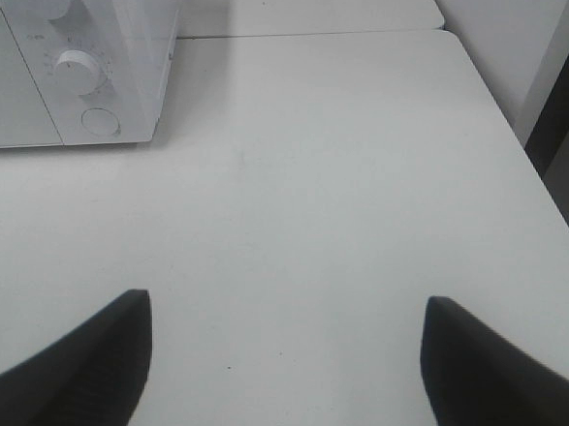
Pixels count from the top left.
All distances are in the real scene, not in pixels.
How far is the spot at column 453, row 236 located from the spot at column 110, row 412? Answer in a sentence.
It comes to 394 millimeters.
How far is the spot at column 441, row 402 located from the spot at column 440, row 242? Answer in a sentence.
It comes to 344 millimeters.
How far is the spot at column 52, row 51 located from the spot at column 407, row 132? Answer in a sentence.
It comes to 363 millimeters.
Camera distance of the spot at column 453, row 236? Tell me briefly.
About 441 millimeters from the camera.
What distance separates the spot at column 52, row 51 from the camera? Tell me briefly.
Estimated at 434 millimeters.
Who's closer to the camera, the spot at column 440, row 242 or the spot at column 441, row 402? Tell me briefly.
Should be the spot at column 441, row 402.
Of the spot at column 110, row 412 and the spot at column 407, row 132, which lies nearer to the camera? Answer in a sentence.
The closer one is the spot at column 110, row 412.
